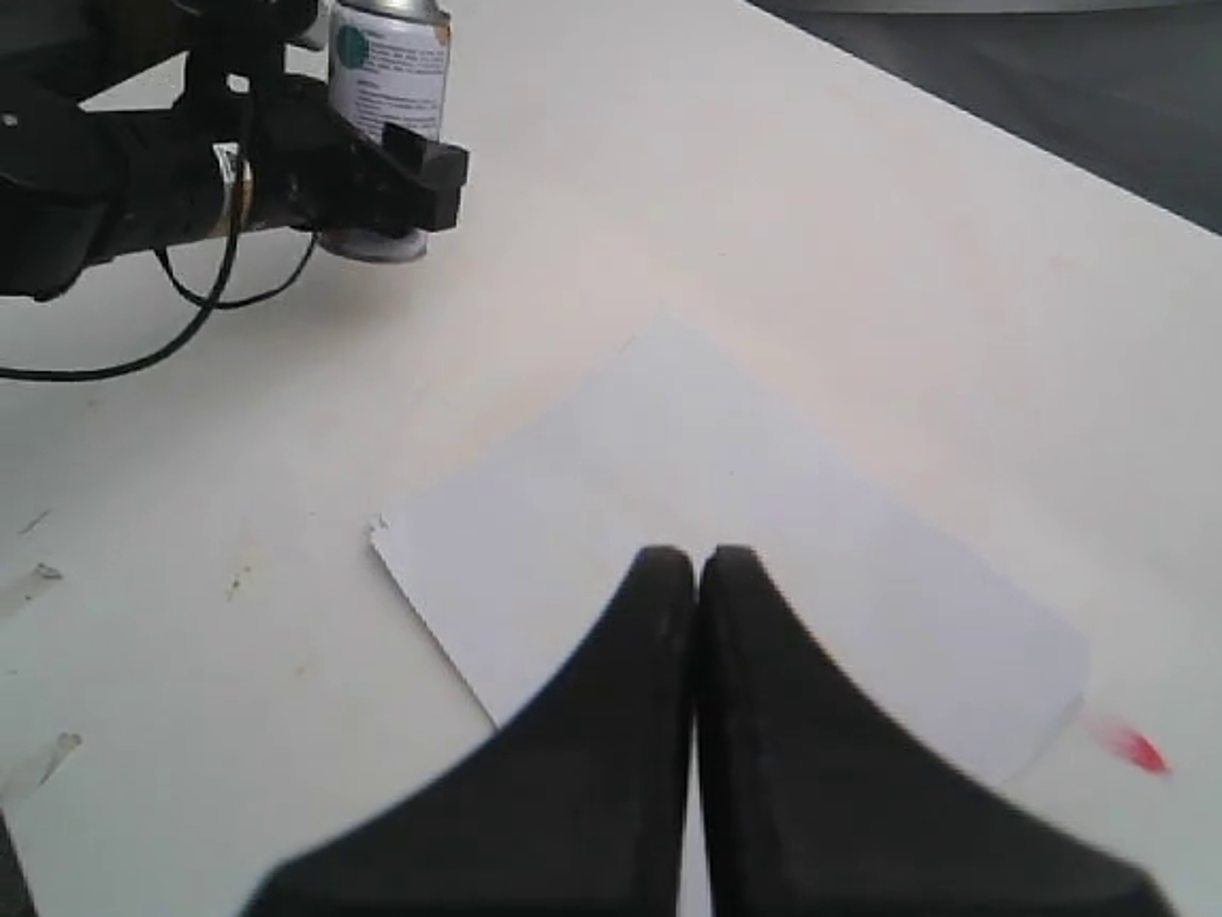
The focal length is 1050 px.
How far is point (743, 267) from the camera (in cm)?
67.8
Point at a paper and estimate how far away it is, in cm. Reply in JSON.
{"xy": [670, 448], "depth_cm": 59.0}
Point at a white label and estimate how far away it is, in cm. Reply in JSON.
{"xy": [391, 65], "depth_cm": 54.2}
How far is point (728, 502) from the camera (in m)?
0.562
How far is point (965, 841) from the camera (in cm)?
6.0
